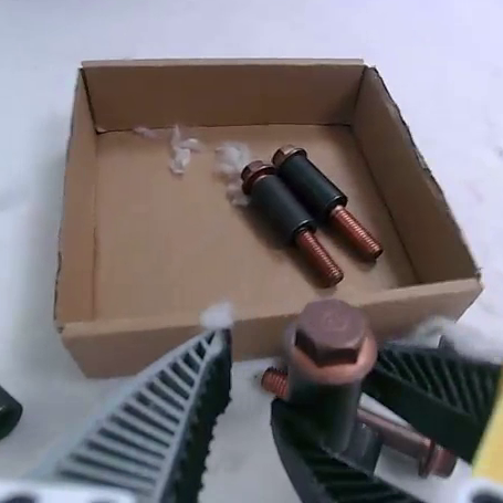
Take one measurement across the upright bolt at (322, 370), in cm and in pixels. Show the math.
Actual span ≈ 1.7 cm
Edges: (287, 359), (361, 382)
Span in pixels = sqrt((361 - 287)^2 + (382 - 359)^2) = 77 px
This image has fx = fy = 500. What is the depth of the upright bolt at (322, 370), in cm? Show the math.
Depth = focal length * actual span / span in pixels = 500 * 1.7 / 77 = 11.0 cm
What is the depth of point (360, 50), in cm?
36.4
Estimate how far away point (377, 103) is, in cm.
27.1
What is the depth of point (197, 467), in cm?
9.4
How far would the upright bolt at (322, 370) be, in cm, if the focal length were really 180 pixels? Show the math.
Depth = focal length * actual span / span in pixels = 180 * 1.7 / 77 = 4.0 cm
